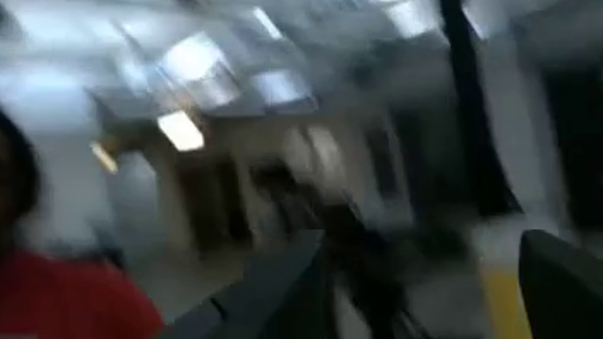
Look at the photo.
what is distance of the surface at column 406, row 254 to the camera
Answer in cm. I'd estimate 87.9 centimetres.
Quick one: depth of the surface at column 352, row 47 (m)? Looks like 4.360 metres.
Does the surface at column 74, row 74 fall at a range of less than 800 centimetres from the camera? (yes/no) yes
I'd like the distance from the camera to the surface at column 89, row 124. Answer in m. Looks like 4.358 metres.
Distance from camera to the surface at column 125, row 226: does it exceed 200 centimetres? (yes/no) yes
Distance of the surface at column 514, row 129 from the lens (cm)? About 419.1 centimetres from the camera.
